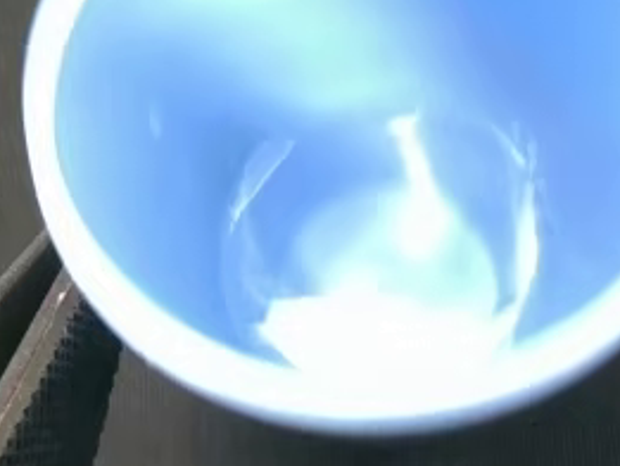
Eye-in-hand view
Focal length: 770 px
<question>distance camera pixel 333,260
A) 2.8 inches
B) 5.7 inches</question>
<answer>B</answer>
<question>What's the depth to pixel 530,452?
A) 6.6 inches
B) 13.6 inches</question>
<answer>A</answer>
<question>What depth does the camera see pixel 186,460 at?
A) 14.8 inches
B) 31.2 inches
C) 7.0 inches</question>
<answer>C</answer>
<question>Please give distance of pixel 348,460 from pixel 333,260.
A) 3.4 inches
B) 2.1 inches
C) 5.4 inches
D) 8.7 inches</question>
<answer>B</answer>
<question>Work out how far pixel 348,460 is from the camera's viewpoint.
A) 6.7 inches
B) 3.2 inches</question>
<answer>A</answer>
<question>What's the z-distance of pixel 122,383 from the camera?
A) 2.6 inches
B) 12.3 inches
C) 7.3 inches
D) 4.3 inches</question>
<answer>C</answer>
